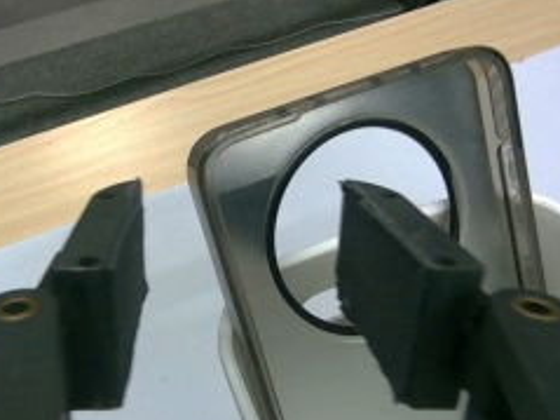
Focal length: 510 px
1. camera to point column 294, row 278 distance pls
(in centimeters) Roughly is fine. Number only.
13
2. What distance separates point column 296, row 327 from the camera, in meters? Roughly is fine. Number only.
0.12
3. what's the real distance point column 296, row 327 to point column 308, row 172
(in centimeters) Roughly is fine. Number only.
15
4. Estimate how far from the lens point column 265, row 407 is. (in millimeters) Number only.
119
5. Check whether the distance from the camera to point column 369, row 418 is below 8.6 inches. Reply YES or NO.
YES
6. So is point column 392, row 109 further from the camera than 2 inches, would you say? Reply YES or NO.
YES
